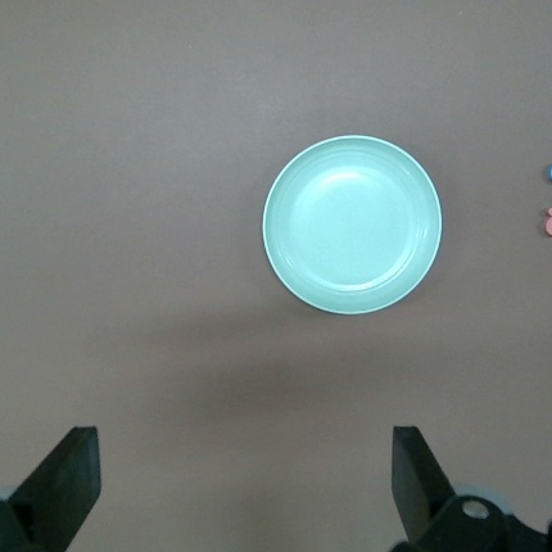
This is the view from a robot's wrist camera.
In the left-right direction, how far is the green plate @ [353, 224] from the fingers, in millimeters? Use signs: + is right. 95
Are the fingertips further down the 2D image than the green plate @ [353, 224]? yes
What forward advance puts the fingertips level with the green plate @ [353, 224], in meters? 0.408
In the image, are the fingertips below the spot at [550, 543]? no
